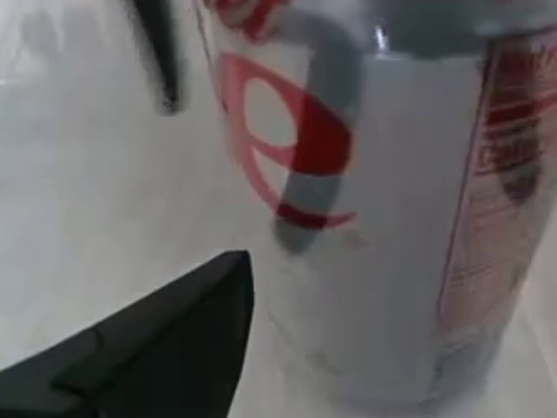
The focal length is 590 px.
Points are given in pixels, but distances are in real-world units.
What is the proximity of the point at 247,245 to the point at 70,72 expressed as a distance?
0.395 feet

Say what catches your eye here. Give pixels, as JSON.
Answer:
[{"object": "can", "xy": [413, 128]}]

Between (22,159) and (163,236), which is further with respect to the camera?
(22,159)

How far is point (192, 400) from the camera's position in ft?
0.271

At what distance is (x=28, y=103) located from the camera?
0.244 m

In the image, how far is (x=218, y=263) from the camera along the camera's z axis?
100mm

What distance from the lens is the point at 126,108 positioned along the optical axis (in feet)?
0.771

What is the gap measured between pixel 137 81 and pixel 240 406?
0.468 ft

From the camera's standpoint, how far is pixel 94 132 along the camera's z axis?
0.750 feet

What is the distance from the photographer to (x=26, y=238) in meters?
0.200

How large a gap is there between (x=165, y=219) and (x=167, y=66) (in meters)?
0.048

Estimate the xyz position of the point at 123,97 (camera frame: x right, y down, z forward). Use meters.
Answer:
(-0.058, -0.043, 0.240)

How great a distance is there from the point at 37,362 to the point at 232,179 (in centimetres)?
13.8

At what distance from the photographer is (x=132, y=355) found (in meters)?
0.070

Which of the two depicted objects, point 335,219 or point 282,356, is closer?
point 335,219

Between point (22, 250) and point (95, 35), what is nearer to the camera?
point (22, 250)

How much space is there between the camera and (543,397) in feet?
0.470

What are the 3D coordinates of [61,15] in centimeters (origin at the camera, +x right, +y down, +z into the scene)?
(-9.6, -8.8, 28.4)
